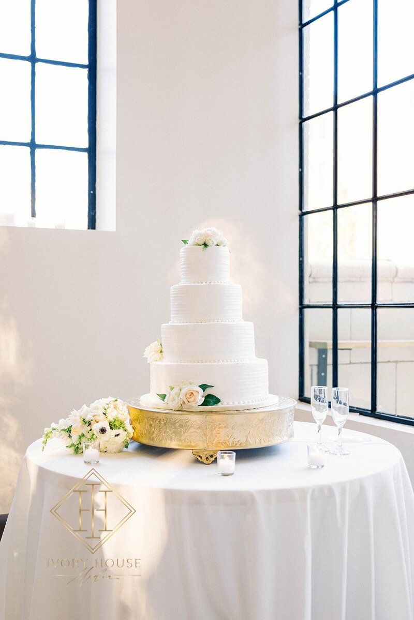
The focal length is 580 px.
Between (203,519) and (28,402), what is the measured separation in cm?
206

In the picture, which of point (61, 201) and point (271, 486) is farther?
point (61, 201)

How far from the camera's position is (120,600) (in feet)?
5.46

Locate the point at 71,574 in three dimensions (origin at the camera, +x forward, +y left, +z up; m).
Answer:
(1.78, 0.41, -0.81)

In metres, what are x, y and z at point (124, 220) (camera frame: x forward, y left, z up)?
(3.64, 0.52, 0.56)

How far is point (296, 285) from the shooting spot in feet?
13.6

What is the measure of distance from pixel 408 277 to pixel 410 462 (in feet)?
3.33

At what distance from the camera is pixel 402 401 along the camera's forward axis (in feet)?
10.9

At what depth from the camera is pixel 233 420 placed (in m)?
2.00

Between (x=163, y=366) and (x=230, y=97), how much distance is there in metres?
2.43

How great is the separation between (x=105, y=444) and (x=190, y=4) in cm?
302

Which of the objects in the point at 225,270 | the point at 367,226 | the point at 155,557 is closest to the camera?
the point at 155,557

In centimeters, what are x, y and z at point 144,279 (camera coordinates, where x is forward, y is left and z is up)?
(369, 39, 19)

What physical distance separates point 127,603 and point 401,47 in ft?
10.3

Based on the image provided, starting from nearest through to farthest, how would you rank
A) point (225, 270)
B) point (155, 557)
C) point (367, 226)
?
point (155, 557), point (225, 270), point (367, 226)

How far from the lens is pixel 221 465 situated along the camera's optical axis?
181cm

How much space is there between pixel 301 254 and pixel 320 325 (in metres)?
0.54

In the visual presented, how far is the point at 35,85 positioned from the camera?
3.80 meters

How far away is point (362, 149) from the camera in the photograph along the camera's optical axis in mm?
3600

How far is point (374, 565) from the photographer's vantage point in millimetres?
1765

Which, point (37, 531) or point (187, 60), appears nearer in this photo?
point (37, 531)

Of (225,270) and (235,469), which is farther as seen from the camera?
(225,270)

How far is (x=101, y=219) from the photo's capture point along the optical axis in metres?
3.88
